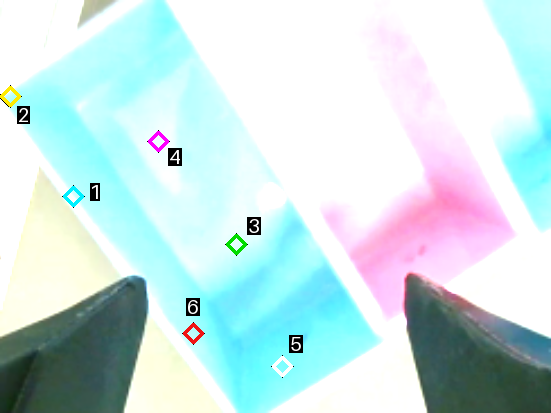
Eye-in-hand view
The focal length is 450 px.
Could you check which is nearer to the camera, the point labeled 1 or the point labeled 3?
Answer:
the point labeled 1
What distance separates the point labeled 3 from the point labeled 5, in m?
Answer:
0.071 meters
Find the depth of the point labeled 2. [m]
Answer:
0.167 meters
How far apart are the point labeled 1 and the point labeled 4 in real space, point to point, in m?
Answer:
0.076 meters
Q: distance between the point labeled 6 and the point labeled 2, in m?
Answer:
0.119 meters
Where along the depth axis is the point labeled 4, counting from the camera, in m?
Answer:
0.236 meters
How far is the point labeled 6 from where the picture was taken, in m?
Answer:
0.196 meters
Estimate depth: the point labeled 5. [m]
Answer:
0.210 meters
